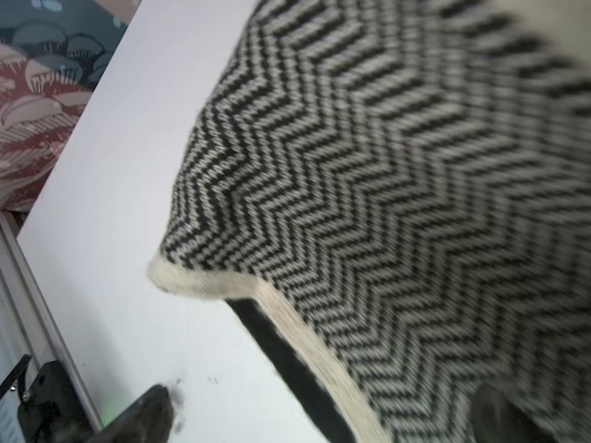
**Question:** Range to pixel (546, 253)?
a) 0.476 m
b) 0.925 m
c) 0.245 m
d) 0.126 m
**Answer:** d

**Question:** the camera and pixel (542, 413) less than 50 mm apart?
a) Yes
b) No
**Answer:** b

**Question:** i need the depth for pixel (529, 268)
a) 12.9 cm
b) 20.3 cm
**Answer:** a

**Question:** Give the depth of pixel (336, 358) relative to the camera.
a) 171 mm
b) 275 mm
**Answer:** a

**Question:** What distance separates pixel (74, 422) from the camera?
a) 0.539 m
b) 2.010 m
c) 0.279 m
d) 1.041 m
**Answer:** c

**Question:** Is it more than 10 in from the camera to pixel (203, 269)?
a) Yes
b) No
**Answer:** b

